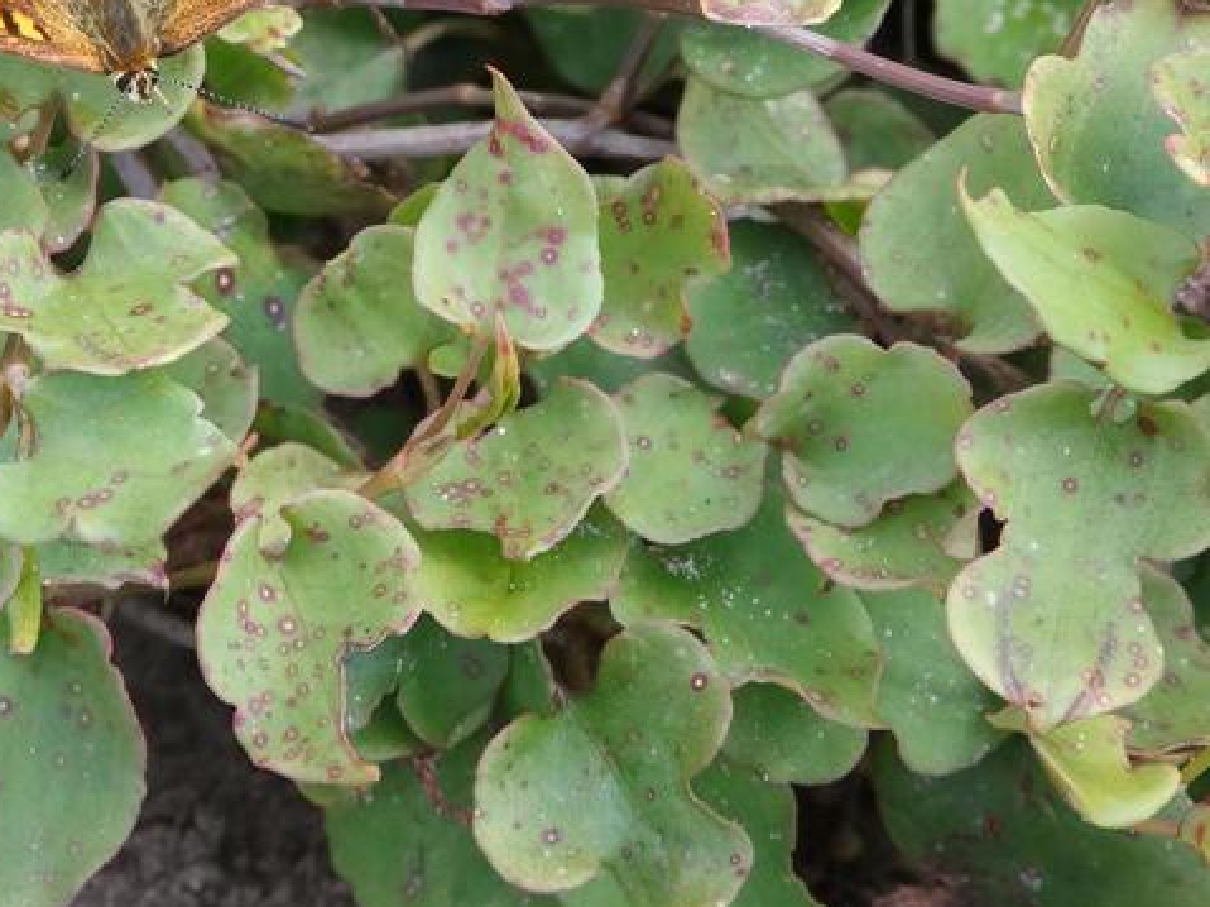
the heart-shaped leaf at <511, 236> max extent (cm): 1.3
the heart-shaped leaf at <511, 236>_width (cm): 0.9
